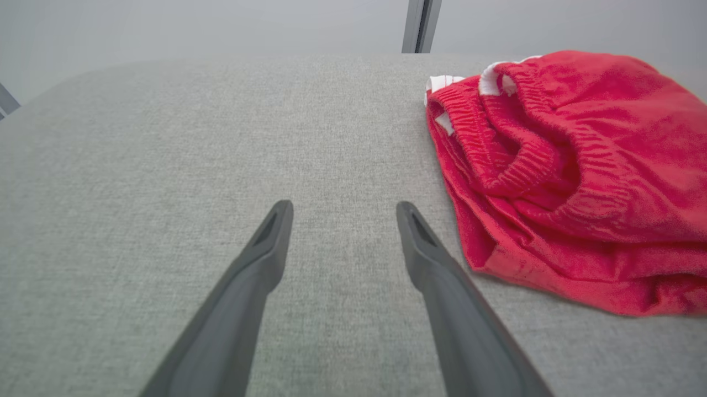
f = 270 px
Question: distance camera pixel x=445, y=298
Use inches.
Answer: Roughly 2.6 in.

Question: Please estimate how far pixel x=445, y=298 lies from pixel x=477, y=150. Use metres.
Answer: Roughly 0.100 m.

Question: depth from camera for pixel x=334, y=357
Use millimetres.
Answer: It's 103 mm away.

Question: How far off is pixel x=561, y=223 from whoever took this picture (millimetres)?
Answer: Maybe 110 mm.

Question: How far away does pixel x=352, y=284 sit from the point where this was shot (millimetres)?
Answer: 121 mm or so.

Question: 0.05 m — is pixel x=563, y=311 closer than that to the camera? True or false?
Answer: false

